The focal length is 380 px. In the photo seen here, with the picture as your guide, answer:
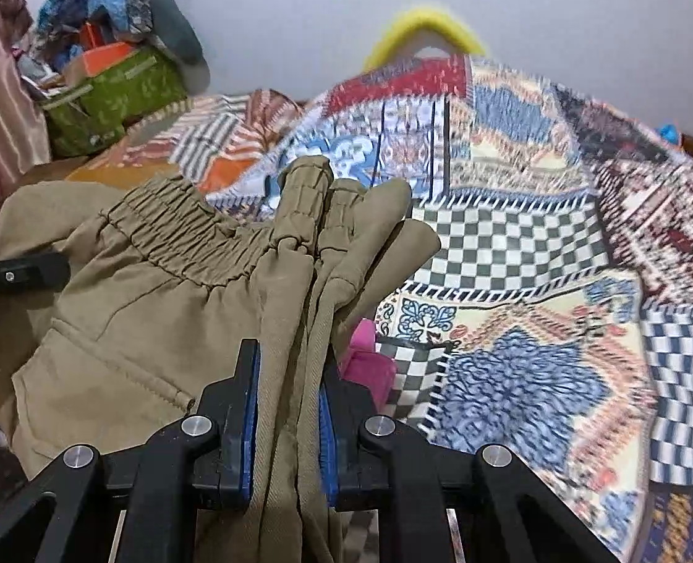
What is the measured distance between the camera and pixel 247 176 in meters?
0.455

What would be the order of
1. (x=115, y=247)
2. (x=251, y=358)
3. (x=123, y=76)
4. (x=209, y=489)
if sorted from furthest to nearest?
(x=123, y=76), (x=115, y=247), (x=251, y=358), (x=209, y=489)

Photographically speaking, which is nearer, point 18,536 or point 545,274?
point 18,536

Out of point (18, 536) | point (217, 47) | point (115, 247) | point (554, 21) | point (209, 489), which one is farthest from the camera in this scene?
point (217, 47)

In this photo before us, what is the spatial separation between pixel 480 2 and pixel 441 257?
1.057m

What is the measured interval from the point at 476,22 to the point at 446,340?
113.1 centimetres

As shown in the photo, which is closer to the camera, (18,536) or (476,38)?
(18,536)

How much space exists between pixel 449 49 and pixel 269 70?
66.0 centimetres

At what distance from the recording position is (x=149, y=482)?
5.6 centimetres

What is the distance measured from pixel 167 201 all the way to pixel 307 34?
121.3 centimetres

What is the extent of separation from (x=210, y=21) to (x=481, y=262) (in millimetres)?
1360

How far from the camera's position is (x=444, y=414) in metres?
0.227

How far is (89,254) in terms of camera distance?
7.07 inches

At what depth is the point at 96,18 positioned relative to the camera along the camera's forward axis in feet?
2.890

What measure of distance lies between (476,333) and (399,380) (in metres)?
0.068

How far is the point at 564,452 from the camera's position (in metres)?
0.163

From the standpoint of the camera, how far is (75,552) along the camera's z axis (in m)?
0.040

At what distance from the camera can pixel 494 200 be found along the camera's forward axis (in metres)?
0.352

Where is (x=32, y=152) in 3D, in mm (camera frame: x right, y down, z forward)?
(-1190, -496, 1039)

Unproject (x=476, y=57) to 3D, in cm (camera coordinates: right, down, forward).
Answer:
(21.3, -33.3, 49.0)

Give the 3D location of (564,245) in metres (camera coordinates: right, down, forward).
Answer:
(0.195, -0.028, 0.299)

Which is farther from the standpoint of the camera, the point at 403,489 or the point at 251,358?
the point at 251,358

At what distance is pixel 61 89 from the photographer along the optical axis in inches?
38.08
